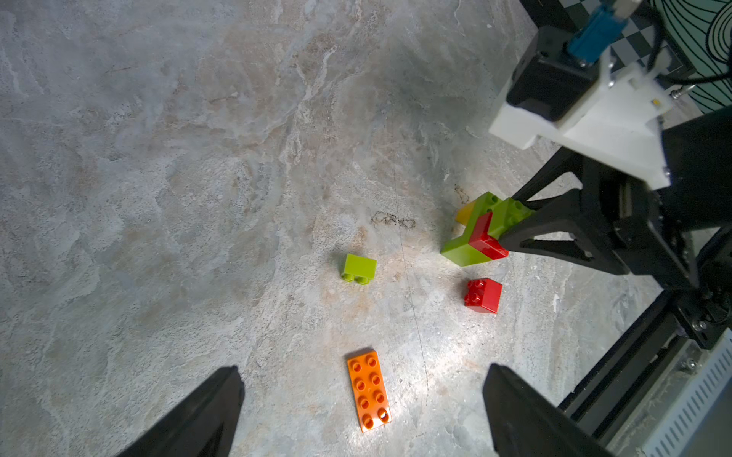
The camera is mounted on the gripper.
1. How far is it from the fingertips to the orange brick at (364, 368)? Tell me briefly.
About 7.2 in straight-line.
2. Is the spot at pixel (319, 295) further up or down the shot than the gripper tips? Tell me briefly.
The spot at pixel (319, 295) is further up in the shot.
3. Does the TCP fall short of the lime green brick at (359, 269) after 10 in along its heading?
No.
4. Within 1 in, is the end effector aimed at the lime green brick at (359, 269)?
No.
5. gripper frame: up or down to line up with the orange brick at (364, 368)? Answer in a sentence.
Move the gripper down.
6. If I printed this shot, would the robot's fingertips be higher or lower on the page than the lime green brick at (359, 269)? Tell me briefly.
The robot's fingertips are lower in the shot.
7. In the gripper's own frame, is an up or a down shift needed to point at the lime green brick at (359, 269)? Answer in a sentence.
The gripper should go down.
